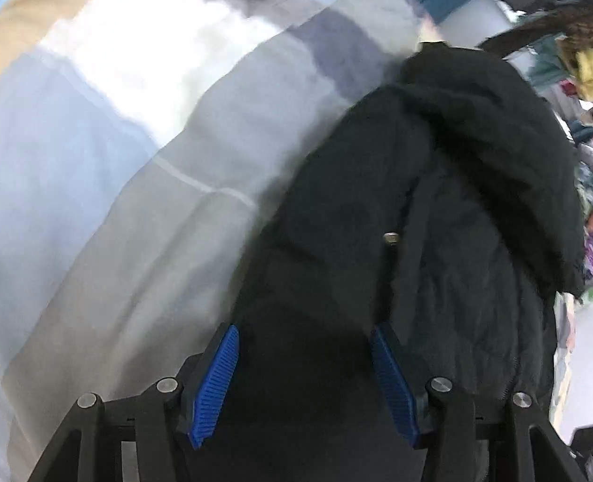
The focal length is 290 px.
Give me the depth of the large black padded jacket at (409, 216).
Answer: Roughly 181mm.
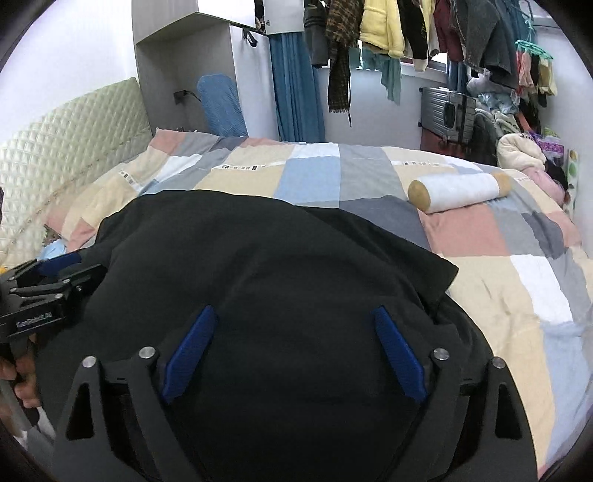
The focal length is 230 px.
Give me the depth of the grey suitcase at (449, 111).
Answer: Roughly 1172mm.
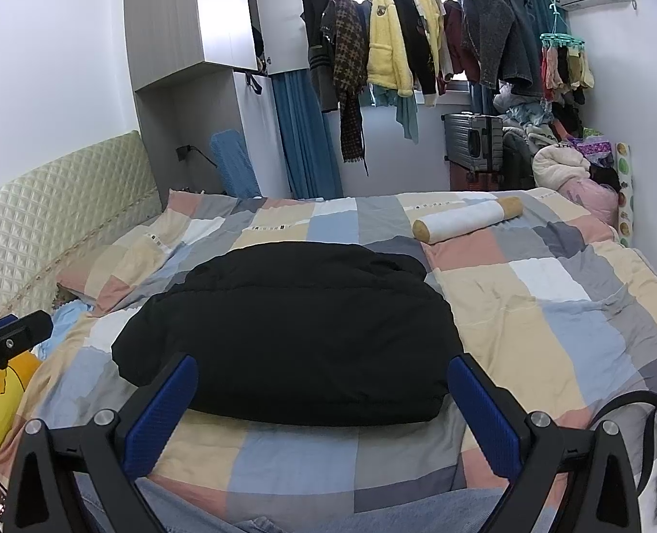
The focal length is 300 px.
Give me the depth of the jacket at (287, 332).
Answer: Roughly 362mm.
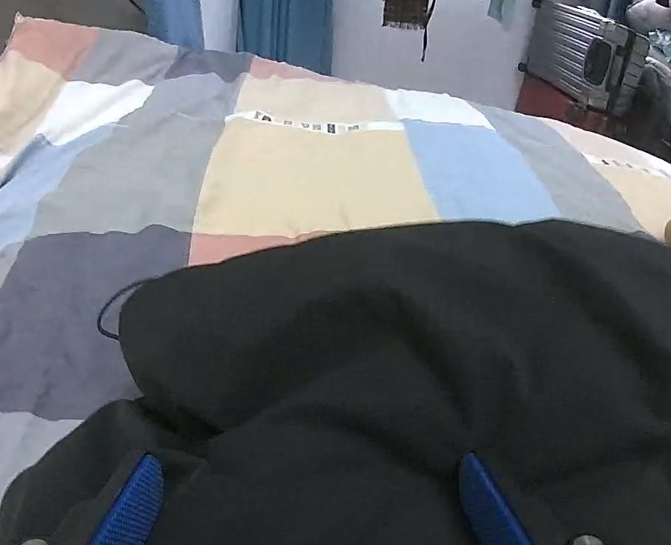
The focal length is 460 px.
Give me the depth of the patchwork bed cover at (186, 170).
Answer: Roughly 446mm.
